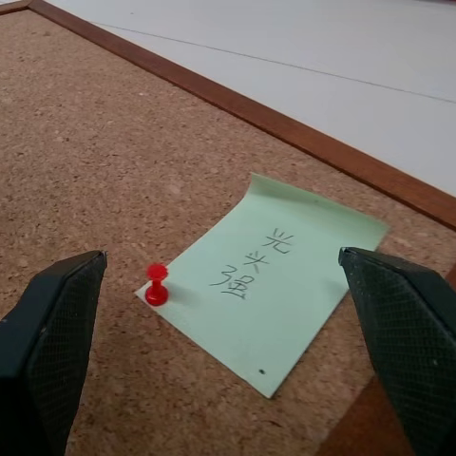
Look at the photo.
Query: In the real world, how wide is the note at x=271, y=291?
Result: 5.0cm.
